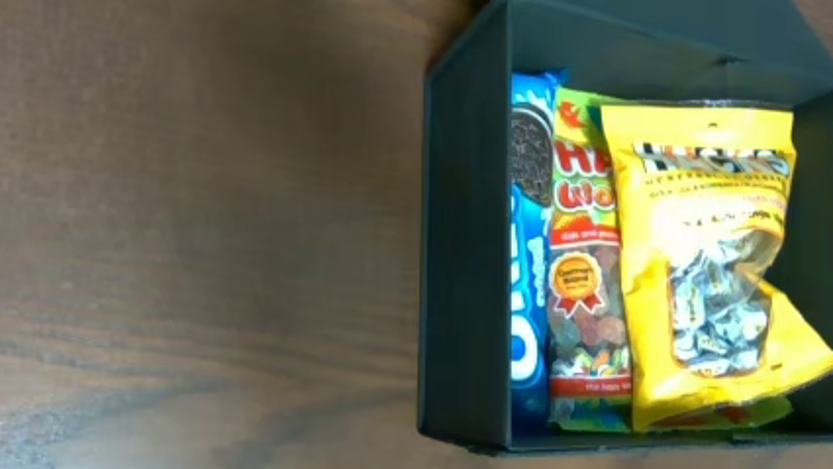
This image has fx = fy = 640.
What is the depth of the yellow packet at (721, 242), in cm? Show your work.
Physical size ≈ 15.1 cm
Edges: (707, 108), (738, 404)
Size in pixels = √((738 - 707)² + (404 - 108)²) = 298 px
Distance = focal length × physical size / size in pixels = 640 × 15.1 / 298 = 32.4 cm
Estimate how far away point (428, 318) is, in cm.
30.8
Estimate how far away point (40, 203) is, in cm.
25.7
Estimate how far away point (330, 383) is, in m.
0.295
